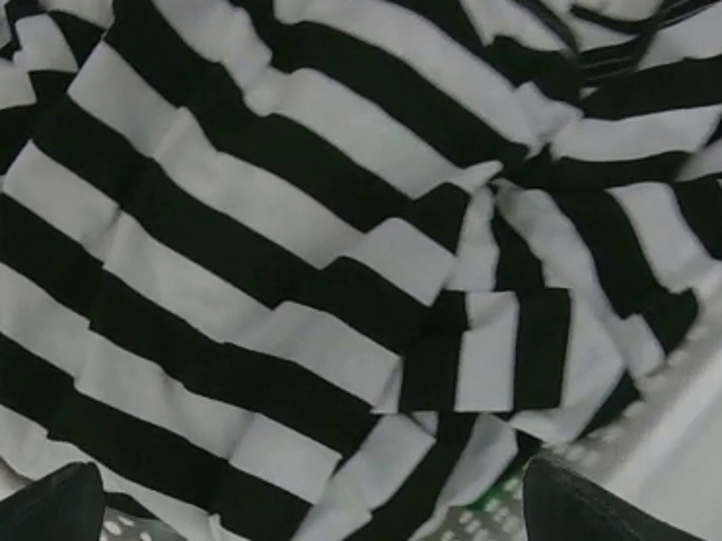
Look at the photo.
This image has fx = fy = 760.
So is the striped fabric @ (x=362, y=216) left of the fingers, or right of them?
From the hand's current position, the striped fabric is to the right.

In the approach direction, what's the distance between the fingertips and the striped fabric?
Looking down the gripper's axis, the fingertips are behind the striped fabric by 4.9in.

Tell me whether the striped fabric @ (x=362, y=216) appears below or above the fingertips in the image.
The striped fabric @ (x=362, y=216) appears above the fingertips in the image.

